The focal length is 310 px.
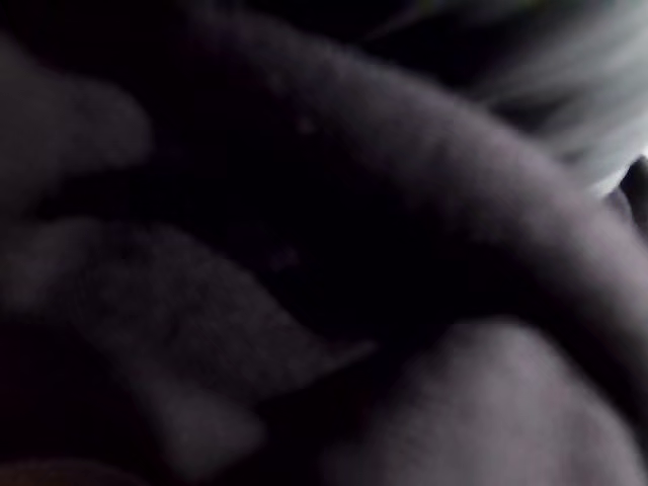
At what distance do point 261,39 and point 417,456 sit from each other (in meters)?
0.076

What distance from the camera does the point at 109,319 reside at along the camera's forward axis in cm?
6.2

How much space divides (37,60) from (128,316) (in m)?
0.050

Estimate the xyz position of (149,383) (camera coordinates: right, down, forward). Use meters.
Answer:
(-0.035, 0.025, 0.059)

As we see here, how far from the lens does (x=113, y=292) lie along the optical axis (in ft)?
0.206

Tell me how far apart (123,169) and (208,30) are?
0.106 feet

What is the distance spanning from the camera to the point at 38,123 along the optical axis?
0.056m

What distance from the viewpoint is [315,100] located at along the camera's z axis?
5.9cm

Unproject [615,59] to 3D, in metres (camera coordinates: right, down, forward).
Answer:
(0.080, -0.055, 0.086)

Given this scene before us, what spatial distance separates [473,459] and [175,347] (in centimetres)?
5.4

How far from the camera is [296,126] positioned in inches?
2.47

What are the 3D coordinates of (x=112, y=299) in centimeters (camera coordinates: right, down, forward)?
(-4.5, 0.9, 6.3)

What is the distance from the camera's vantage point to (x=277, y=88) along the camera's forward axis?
6.2 centimetres

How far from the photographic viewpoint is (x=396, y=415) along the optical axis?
45 mm

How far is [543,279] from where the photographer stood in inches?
1.92

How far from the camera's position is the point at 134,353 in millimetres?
60

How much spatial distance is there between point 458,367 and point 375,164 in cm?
3.7
